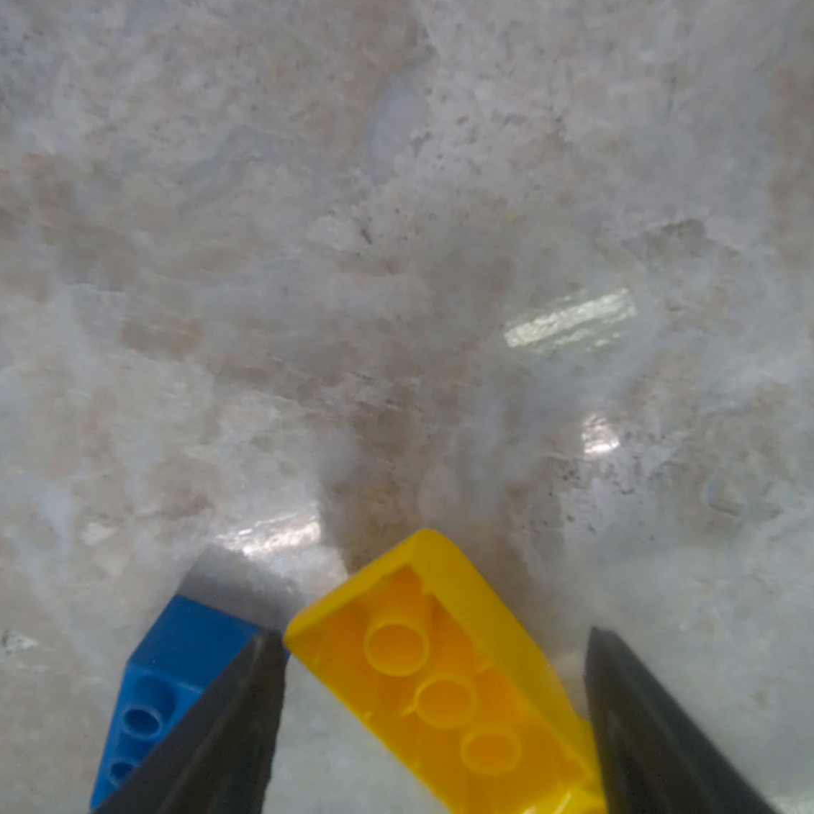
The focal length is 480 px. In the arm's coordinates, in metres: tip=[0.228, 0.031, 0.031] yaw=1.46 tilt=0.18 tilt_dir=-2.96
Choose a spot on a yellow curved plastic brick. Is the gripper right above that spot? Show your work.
Yellow curved plastic brick: pixel (415, 644)
Going straight down, the gripper lands at: (433, 658)
Error right in the image ≈ -0.003 m
Error up in the image ≈ 0.003 m
Image right, in the arm's axes = (cos(yaw), sin(yaw)) = (cos(1.46), sin(1.46)) = (0.111, 0.994)
Image up, in the arm's axes = (-sin(yaw), cos(yaw)) = (-0.994, 0.111)
Move = error right · image right + error up · image up = -0.003 · (0.111, 0.994) + 0.003 · (-0.994, 0.111) = (-0.003, -0.003) m
Goal = tip + move = (0.228, 0.031) + (-0.003, -0.003) = (0.225, 0.028) m
Distance to move = √((-0.003)² + (-0.003)²) = 0.004 m
Lined up (within 0.02 m)? 0.004 < 0.02, so yes
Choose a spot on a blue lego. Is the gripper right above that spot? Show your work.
Blue lego: pixel (194, 638)
Going straight down, the gripper lands at: (433, 658)
Error right in the image ≈ -0.056 m
Error up in the image ≈ -0.011 m (as if seen from straight overhead; perspective puts the point's pixel above the landing spot)
Image right, in the arm's axes = (cos(yaw), sin(yaw)) = (cos(1.46), sin(1.46)) = (0.111, 0.994)
Image up, in the arm's axes = (-sin(yaw), cos(yaw)) = (-0.994, 0.111)
Move = error right · image right + error up · image up = -0.056 · (0.111, 0.994) + (-0.011) · (-0.994, 0.111) = (0.005, -0.057) m
Goal = tip + move = (0.228, 0.031) + (0.005, -0.057) = (0.233, -0.026) m
Distance to move = √(0.005² + (-0.057)²) = 0.057 m
Lined up (within 0.02 m)? 0.057 ≥ 0.02, so no
